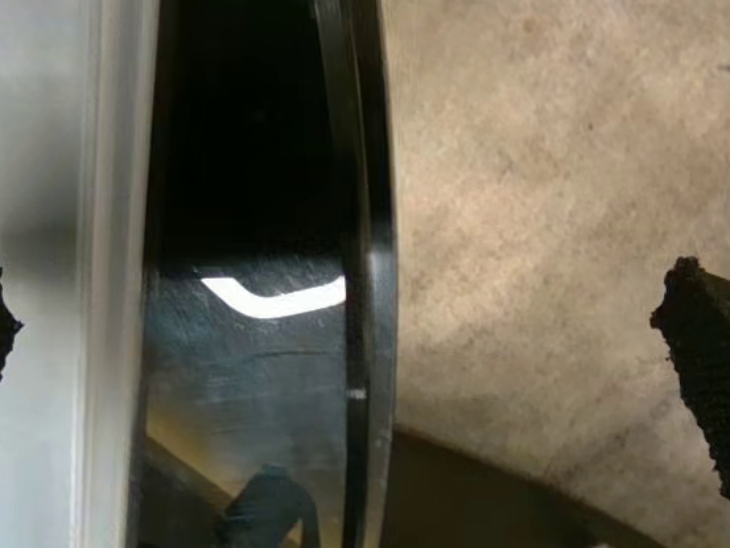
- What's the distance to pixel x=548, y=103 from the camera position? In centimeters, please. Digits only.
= 56.0
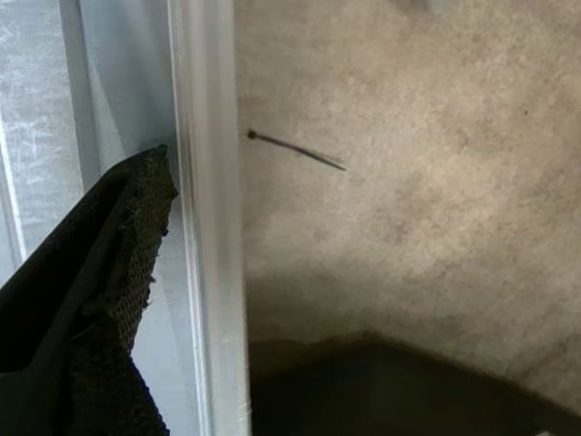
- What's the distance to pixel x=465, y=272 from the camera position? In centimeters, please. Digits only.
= 60.8
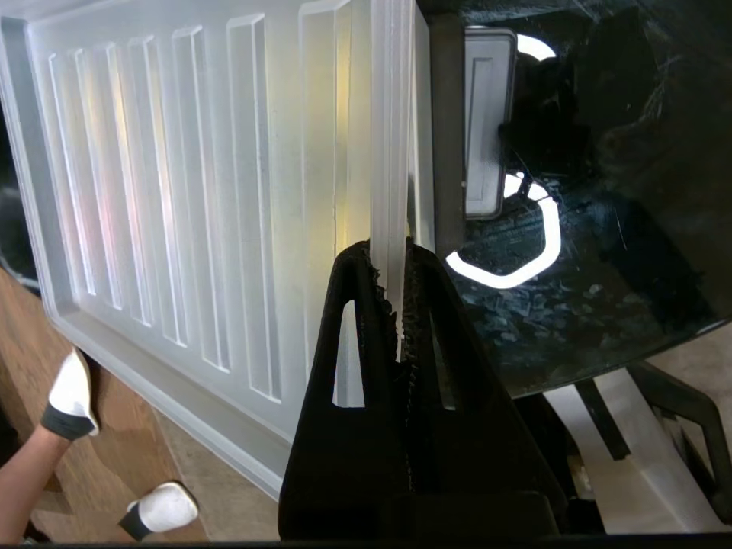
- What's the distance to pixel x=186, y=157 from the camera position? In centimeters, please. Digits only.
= 19.1
